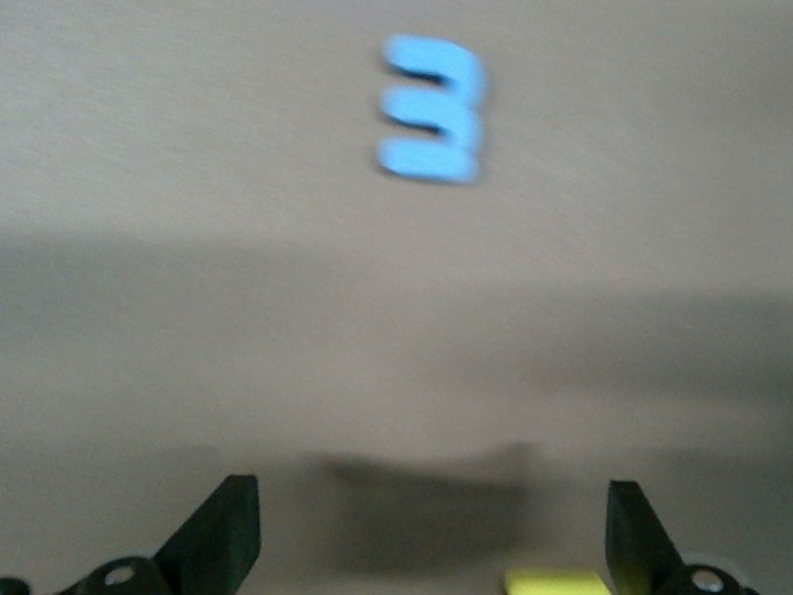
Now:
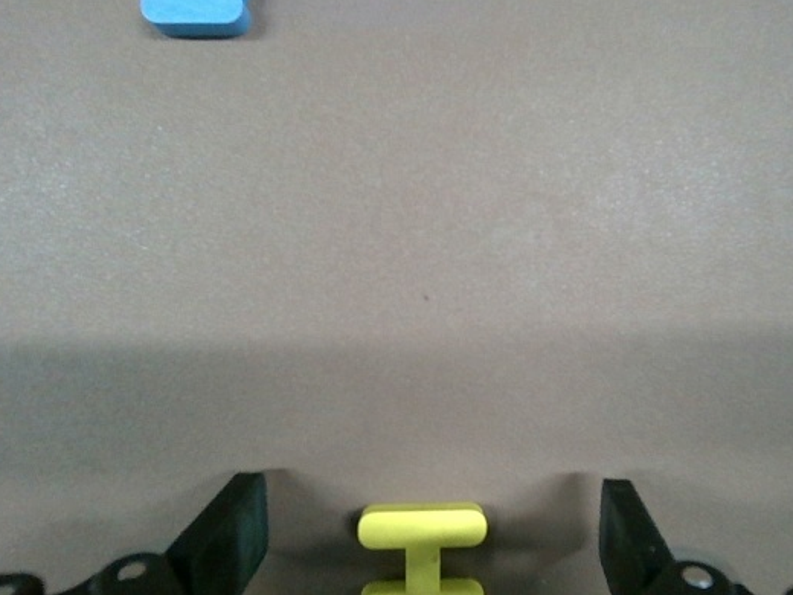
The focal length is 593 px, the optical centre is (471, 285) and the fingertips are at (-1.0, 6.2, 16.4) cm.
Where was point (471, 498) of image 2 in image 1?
[593, 569]
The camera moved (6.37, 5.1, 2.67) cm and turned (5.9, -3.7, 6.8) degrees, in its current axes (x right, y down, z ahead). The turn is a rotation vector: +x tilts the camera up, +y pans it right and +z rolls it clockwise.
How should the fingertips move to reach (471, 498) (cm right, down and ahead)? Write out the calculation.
Match in image 1: (593, 569)
Lens distortion: small
Without the rotation = (593, 569) rotated by (-5.9, 3.7, -6.8) degrees = (681, 634)
Shift in x = 681 - 471 = 210 px
Pixels from centre = 681 - 471 = 210 px
Depth = (focal length × move right - pixels from centre × move ahead) / shift = (593 × 6.37 - 210 × 2.67) / 210 = (3777.41 - 560.7) / 210 = 3216.71 / 210 = 15.3 cm
Right of the camera = (x - centre x) × depth / focal length = (471 - 471) × 15.3 / 593 = 0.0 cm
Down from the camera = (y - centre y) × depth / focal length = (498 - 285) × 15.3 / 593 = 5.5 cm
From the fingertips = (right, down, depth) - fingertips = (0.0, 5.5, 15.3) - (-1.0, 6.2, 16.4) = (1.0, -0.7, -1.1) cm
Would closing now pinch that exact spot? yes
